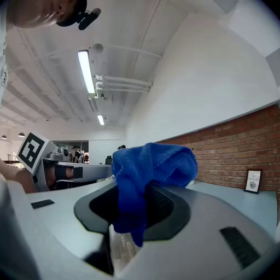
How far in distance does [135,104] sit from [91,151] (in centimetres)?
366.3

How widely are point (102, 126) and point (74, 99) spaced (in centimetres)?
239.4

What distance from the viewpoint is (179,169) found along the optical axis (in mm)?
93

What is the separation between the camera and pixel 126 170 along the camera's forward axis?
83 mm

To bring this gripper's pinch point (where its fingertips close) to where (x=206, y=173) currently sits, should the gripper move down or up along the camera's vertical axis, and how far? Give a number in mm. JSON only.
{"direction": "down", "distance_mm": 361}

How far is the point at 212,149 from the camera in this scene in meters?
0.81

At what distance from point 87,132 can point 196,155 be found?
530.5cm

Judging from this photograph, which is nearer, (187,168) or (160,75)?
(187,168)

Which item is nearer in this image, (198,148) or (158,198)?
(158,198)

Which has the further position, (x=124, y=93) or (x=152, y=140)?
(x=124, y=93)

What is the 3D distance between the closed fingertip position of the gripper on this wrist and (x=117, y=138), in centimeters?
517.3

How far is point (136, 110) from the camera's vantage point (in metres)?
3.01

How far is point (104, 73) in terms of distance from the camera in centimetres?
167.8

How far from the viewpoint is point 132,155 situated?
0.304 feet

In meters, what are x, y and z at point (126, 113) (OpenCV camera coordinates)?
(-0.639, -1.285, 3.866)

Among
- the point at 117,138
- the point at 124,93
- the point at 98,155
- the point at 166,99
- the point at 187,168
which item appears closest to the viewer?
the point at 187,168

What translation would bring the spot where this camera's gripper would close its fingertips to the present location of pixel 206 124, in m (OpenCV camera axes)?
(0.722, -0.217, 0.656)

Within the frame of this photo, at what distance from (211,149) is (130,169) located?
1.13 metres

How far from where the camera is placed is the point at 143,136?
252.4 cm

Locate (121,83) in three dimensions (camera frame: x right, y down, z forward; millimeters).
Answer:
(-418, -1330, 1714)

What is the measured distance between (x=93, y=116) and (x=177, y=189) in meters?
5.08

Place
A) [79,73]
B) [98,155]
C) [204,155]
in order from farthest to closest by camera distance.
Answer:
1. [98,155]
2. [79,73]
3. [204,155]

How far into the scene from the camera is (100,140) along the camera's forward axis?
471.5 cm

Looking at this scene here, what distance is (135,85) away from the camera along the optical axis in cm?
182.7

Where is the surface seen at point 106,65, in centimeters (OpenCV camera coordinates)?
(-80.0, -184.9, 153.3)

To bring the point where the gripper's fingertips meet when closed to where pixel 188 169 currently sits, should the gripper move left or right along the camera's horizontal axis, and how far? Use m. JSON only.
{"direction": "right", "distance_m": 0.076}

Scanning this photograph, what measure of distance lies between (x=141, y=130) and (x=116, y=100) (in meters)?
1.52
